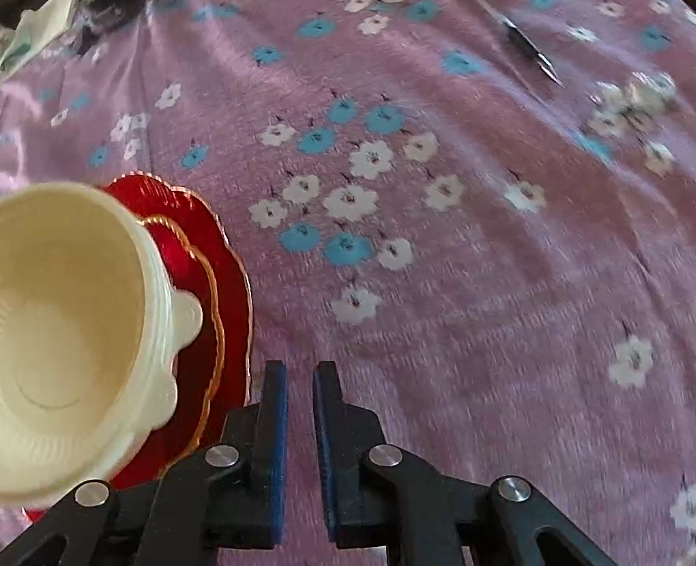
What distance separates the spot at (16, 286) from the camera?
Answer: 17 cm
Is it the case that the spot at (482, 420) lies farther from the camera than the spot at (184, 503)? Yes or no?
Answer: yes
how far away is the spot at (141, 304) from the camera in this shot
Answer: 15 cm
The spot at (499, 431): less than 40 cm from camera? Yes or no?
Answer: yes
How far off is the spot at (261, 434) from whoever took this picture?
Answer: 8 cm
